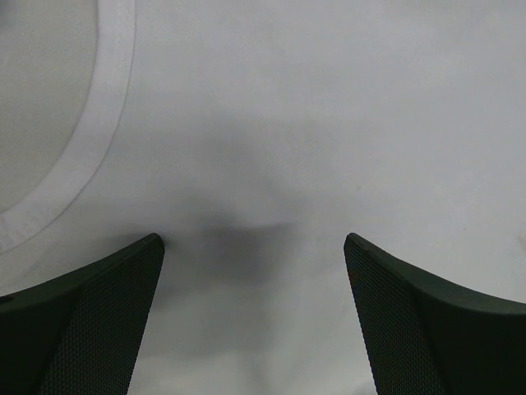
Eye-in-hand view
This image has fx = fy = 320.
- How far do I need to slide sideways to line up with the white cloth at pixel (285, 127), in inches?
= right: 0.7
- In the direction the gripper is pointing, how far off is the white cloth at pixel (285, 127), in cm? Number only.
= 5.3
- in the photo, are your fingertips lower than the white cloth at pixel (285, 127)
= yes
